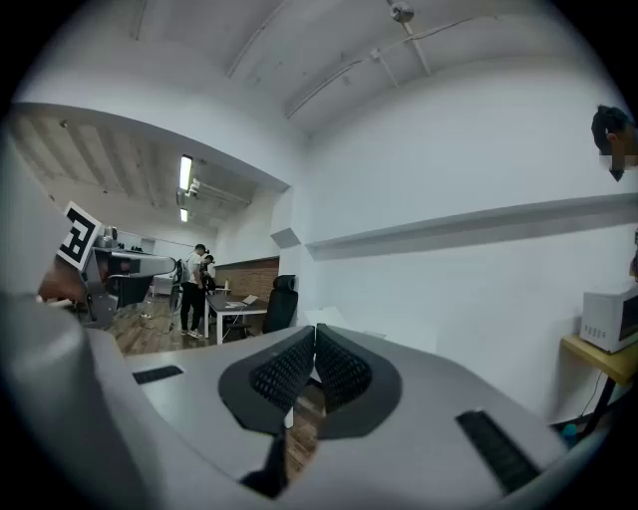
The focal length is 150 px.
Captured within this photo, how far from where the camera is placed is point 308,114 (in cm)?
154.2

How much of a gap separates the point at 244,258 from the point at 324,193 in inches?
82.99

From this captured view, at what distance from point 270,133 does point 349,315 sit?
210.1 cm

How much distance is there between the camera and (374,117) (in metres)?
1.174

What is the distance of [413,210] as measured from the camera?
0.852 meters

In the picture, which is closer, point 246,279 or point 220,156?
point 220,156

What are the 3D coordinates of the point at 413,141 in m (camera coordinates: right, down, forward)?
(0.702, -0.841, 0.890)

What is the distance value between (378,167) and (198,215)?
560.3 centimetres

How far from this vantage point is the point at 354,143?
1.293 meters

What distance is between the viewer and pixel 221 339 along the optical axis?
4.392 feet

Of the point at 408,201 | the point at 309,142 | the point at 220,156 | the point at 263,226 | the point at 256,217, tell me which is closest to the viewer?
the point at 408,201

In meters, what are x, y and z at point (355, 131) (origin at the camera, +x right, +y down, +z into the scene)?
(0.361, -1.261, 1.314)

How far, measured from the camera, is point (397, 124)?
0.995 m

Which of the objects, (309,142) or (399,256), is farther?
(309,142)

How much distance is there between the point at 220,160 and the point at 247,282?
86.70 inches

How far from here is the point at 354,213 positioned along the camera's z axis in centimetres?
116.3

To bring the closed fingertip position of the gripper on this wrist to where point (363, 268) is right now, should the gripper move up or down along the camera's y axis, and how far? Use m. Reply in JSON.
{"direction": "down", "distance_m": 0.080}

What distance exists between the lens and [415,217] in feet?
2.751

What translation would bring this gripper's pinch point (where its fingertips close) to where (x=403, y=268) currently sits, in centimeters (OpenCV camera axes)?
(58.9, 6.2, 88.0)

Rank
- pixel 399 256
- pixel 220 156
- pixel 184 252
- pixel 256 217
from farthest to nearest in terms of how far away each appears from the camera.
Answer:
1. pixel 184 252
2. pixel 256 217
3. pixel 220 156
4. pixel 399 256

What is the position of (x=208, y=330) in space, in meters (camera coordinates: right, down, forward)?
(-2.078, 1.451, 2.239)

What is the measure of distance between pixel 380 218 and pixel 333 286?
2.393 ft

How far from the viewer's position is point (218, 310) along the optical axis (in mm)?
1349

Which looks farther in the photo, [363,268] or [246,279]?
[246,279]

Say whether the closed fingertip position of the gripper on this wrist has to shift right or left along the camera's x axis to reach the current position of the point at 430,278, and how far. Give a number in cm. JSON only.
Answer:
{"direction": "right", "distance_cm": 71.9}

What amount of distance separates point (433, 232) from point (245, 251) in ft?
9.586

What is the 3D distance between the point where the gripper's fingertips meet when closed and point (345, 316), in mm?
1244
